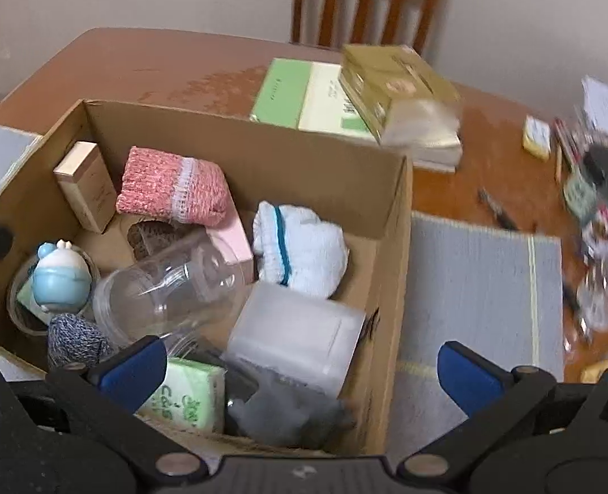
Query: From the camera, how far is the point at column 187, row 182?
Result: 0.303 metres
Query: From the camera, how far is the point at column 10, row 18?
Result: 1.219 metres
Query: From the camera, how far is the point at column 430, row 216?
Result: 0.401 metres
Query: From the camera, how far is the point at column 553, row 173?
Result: 0.468 metres
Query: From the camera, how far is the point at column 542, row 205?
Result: 0.432 metres
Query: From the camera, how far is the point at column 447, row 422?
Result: 0.285 metres
